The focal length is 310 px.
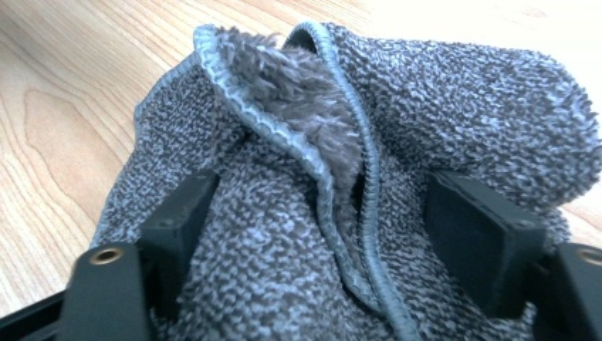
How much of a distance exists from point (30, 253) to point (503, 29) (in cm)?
23.0

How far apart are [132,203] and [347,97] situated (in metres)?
0.066

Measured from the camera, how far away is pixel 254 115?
0.078m

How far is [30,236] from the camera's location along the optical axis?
104 millimetres

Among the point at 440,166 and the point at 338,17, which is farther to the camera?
the point at 338,17

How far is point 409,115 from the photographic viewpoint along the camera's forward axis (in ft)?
0.264

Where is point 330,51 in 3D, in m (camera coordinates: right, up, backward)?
(0.008, 0.033, -0.084)

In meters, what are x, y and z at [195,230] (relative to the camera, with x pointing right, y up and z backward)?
(-0.023, -0.013, -0.068)

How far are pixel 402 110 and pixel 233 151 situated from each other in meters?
0.046

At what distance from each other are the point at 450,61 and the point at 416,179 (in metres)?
0.035

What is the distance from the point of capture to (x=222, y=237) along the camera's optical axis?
0.066 meters

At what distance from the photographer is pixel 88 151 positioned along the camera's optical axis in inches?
4.82

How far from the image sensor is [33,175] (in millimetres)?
117

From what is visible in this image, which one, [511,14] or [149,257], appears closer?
[149,257]

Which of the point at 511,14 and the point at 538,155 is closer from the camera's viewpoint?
the point at 538,155

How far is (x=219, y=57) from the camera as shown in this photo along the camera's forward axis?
8.0 centimetres

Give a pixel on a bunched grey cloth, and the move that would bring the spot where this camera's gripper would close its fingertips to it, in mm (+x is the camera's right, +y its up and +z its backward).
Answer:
(398, 142), offset (18, 16, 28)

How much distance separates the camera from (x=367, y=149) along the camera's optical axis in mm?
83
